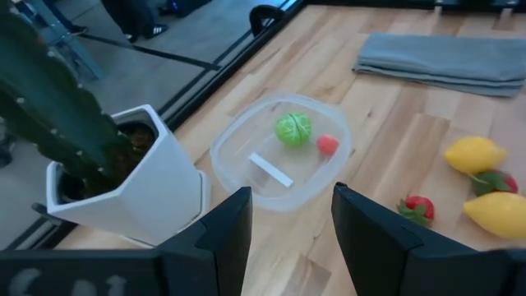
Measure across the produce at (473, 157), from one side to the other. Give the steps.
Real size ≈ 4.5 cm
Edges: (464, 173), (485, 138)
Size in pixels = √((485 - 464)² + (173 - 138)²) = 41 px
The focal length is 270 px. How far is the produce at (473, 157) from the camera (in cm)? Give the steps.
Depth = focal length × real size / size in pixels = 270 × 4.5 / 41 = 29.6 cm
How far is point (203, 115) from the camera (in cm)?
50.8
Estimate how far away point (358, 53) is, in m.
0.509
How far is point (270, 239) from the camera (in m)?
0.322
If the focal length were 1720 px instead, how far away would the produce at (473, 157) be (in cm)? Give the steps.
Depth = focal length × real size / size in pixels = 1720 × 4.5 / 41 = 188.8 cm
